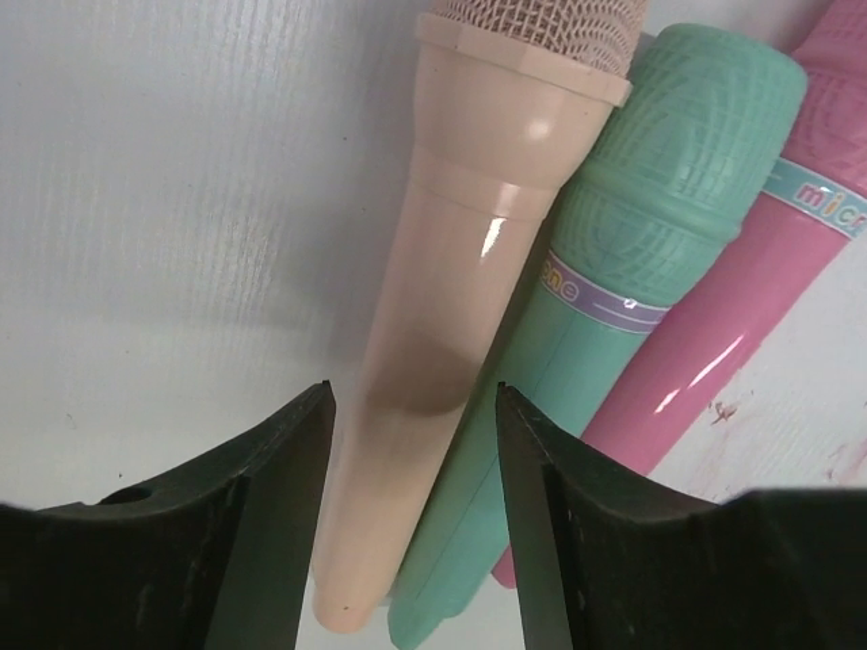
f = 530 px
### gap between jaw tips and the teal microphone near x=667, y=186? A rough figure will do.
84 millimeters

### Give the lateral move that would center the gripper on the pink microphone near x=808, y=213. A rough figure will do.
right 102 millimeters

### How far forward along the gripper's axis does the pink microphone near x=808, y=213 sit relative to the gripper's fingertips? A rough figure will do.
29 millimeters

